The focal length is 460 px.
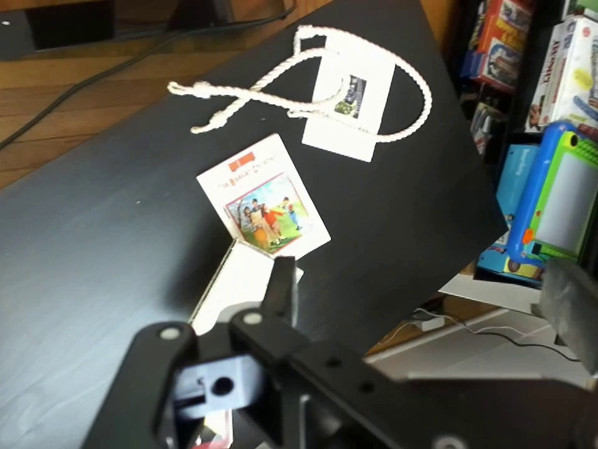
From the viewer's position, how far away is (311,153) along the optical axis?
726mm

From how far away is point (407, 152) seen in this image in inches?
31.19

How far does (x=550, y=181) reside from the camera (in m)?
0.99

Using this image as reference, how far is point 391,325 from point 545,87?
67.4 centimetres

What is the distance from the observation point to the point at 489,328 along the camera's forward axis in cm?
132.6

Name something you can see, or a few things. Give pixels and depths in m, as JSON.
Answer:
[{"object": "book", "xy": [238, 274], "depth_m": 0.614}]

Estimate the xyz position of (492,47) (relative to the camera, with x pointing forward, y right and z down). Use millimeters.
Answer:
(1179, 512, -470)

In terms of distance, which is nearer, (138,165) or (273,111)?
(138,165)

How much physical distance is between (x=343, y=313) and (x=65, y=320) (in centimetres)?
42.5

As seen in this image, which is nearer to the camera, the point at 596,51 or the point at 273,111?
the point at 273,111

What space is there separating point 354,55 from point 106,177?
408mm

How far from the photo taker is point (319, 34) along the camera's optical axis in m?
0.69

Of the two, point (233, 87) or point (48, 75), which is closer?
point (233, 87)

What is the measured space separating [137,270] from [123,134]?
18.8 centimetres

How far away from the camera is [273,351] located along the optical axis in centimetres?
10.0

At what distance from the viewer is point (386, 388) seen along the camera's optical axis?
0.08 meters

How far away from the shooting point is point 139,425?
83 mm

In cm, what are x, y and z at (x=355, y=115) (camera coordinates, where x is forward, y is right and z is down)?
(74.0, 9.2, -17.8)
